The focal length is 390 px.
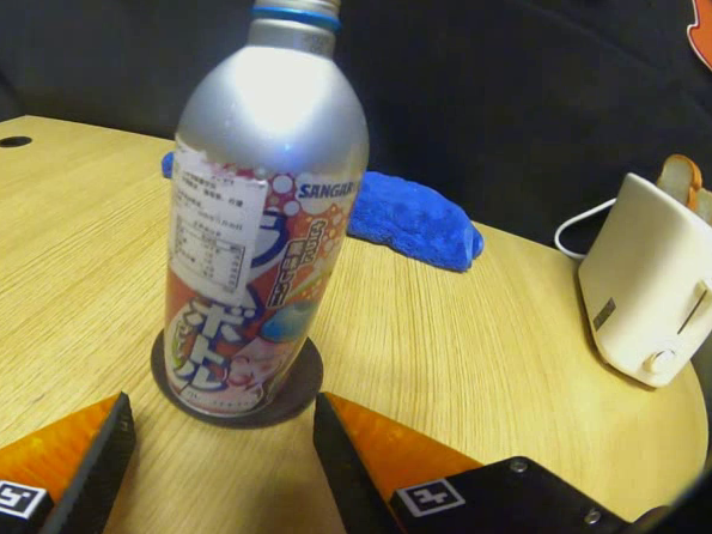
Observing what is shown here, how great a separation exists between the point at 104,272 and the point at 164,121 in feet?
1.194

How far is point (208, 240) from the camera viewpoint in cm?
10.7

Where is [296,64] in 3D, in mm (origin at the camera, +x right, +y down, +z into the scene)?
(-11, -61, 92)

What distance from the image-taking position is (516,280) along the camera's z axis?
41.7 centimetres

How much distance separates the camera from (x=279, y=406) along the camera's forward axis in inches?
6.85

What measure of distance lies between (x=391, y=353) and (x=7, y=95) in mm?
674

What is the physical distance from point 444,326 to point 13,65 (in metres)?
0.697

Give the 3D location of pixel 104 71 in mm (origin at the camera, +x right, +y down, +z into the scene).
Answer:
(-328, -330, 416)

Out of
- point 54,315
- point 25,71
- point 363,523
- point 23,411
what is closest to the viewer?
point 363,523

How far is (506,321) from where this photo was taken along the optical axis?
13.43 inches

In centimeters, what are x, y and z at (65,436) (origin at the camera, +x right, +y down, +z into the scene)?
(-8.1, 6.0, 8.3)

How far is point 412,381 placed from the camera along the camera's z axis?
236 mm

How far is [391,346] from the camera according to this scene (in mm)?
258

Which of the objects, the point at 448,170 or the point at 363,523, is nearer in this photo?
the point at 363,523

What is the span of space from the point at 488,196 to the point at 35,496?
1.699ft

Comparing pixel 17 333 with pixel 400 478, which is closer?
pixel 400 478

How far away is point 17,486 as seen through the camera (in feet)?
0.159

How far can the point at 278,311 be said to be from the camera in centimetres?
12.4

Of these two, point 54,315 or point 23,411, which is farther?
point 54,315

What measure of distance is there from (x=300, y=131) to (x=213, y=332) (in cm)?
7.9

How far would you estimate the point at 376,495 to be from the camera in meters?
0.084

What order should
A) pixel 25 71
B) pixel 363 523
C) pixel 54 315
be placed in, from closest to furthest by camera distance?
pixel 363 523, pixel 54 315, pixel 25 71

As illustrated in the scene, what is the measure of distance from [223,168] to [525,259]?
46.1 cm
